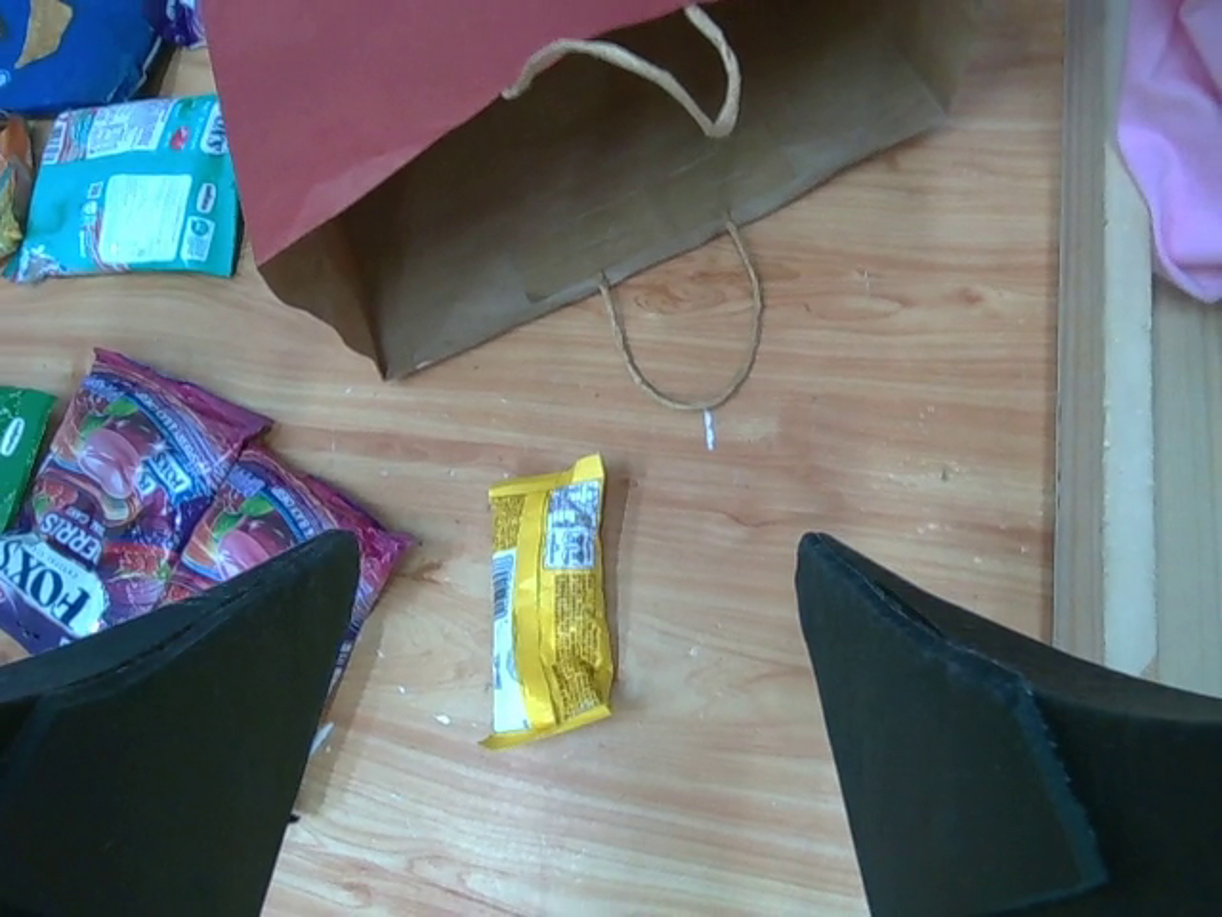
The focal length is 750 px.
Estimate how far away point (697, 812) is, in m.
0.310
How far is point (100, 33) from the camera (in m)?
0.529
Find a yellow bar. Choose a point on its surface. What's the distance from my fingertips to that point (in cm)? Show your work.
Where the fingertips would meet: pixel (573, 551), depth ≈ 14.9 cm
Yellow bar: pixel (548, 600), depth ≈ 32.7 cm
Ahead = object depth − fingertip depth = 32.7 − 14.9 = 17.8 cm
Right of the fingertips ≈ -1.8 cm
Down from the fingertips ≈ 4.5 cm
Straight-line distance = √(ahead² + right² + down²) = √(17.8² + (-1.8)² + 4.5²) = 18.4 cm
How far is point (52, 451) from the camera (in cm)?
43.1
